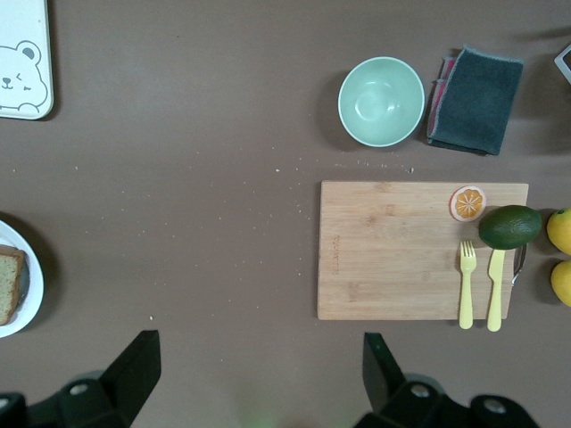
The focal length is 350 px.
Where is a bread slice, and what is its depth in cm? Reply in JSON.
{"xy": [12, 256], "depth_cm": 54.1}
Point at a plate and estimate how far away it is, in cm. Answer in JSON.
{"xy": [32, 278], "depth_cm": 55.9}
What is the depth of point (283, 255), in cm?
58.0
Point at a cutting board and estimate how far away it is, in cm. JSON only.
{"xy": [391, 236], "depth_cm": 55.8}
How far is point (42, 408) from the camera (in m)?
0.104
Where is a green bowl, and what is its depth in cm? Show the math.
Location: (381, 94)
Edge pixels: (381, 57), (381, 146)
Apparent size = 146 - 57 = 89 px
Real size ~ 12.2 cm
Distance = focal length * real size / apparent size = 350 * 12.2 / 89 = 48.0 cm
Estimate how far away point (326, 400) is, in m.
0.643
